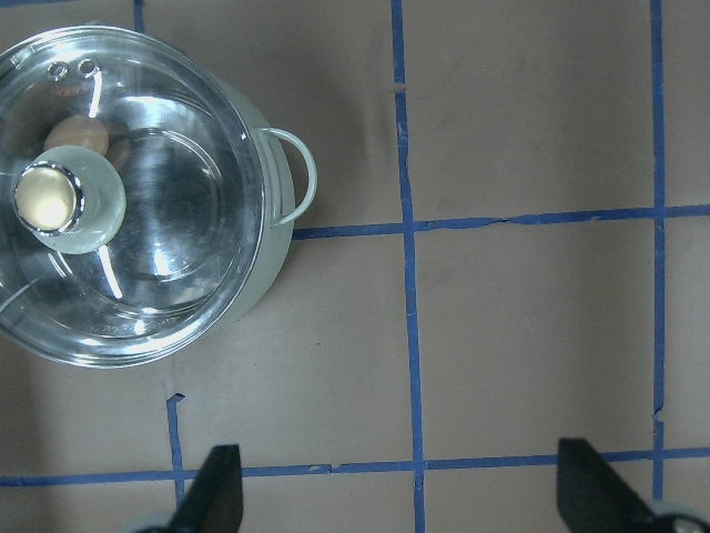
The tan oval egg at pixel 80,130 — depth in cm? Use a full sentence. The tan oval egg at pixel 80,130 has a depth from the camera of 43.0 cm.
How do I reposition the tool tip sideways and up or down so it's aimed at the tan oval egg at pixel 80,130 in cm? Use a full sentence. The lateral and vertical move bringing the gripper in line with the tan oval egg at pixel 80,130 is 24.4 cm to the left and 14.1 cm up.
Along the gripper frame's vertical axis, how far is the lid at pixel 109,93 from where the gripper points in cm? Use a full sentence. According to the wrist camera, the lid at pixel 109,93 sits relative to the claw's center line at 16.9 cm up.
How far is it, along the gripper's heading, from the fingertips to the lid at pixel 109,93 in cm? Use a full sentence. Only counting the approach direction, the lid at pixel 109,93 is forward of the fingertip plane by 28.2 cm.
